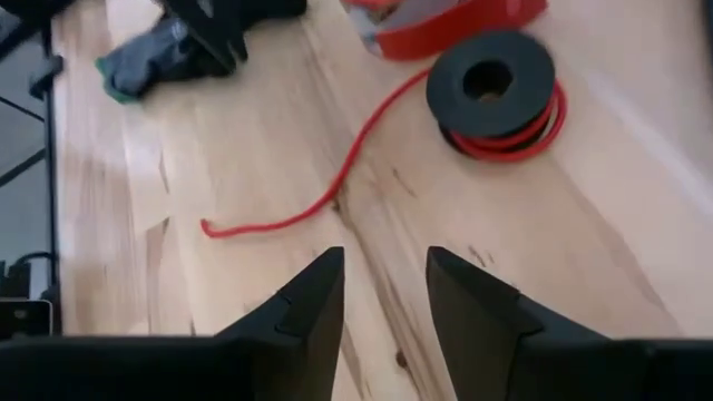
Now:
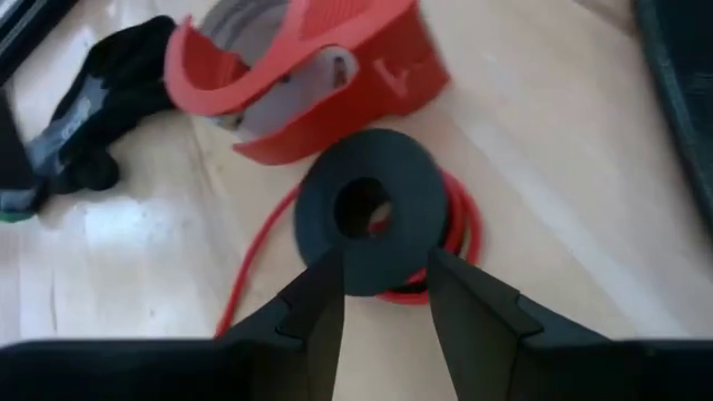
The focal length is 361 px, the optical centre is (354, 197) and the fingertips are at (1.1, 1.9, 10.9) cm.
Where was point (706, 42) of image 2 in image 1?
out of view
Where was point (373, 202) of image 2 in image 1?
[496, 77]
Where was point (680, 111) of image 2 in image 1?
out of view
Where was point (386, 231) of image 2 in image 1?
[499, 99]
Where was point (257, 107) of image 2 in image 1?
[409, 2]
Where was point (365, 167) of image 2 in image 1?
[493, 52]
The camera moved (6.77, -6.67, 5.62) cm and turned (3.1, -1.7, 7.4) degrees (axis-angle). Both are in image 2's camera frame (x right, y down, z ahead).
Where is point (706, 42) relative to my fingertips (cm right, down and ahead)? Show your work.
Match in image 1: out of view, so can't triangulate
Estimated depth ~ 12.6 cm
Right of the camera = (x - centre x) * depth / focal length = (706 - 354) * 12.6 / 361 = 12.3 cm
Down from the camera = (y - centre y) * depth / focal length = (42 - 197) * 12.6 / 361 = -5.4 cm
From the fingertips = (right, down, depth) - fingertips = (12.3, -5.4, 12.6) - (1.1, 1.9, 10.9) = (11.2, -7.3, 1.7) cm
Is that point where the fingertips would close? no
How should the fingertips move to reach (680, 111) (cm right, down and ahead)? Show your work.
Match in image 1: out of view, so can't triangulate
Estimated depth ~ 12.5 cm
Right of the camera = (x - centre x) * depth / focal length = (680 - 354) * 12.5 / 361 = 11.3 cm
Down from the camera = (y - centre y) * depth / focal length = (111 - 197) * 12.5 / 361 = -3.0 cm
From the fingertips = (right, down, depth) - fingertips = (11.3, -3.0, 12.5) - (1.1, 1.9, 10.9) = (10.2, -4.9, 1.6) cm
Is that point where the fingertips would close? no
